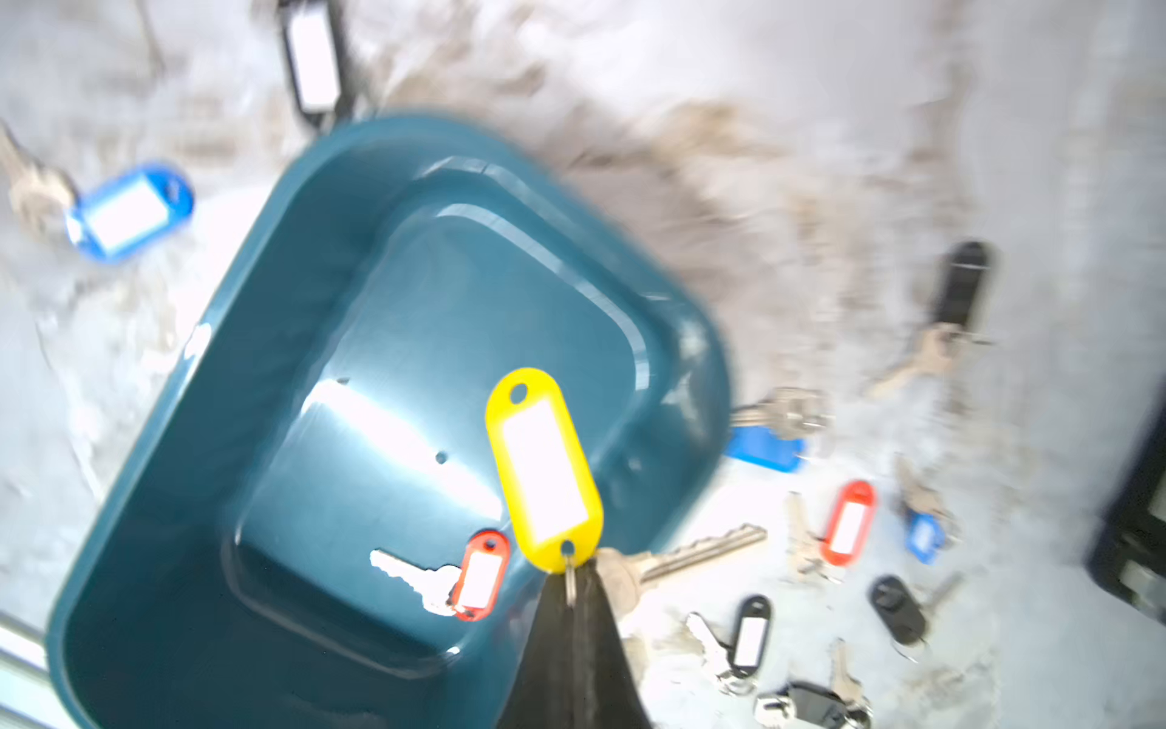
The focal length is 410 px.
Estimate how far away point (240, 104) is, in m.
0.168
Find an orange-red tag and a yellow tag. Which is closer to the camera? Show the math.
Orange-red tag: pixel (487, 550), depth: about 21.2 cm
Yellow tag: pixel (548, 484), depth: about 9.2 cm
Compare the depths: 9.2 < 21.2
Closer to the camera: yellow tag
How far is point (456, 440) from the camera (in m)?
0.202
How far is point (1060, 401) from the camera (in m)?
0.236
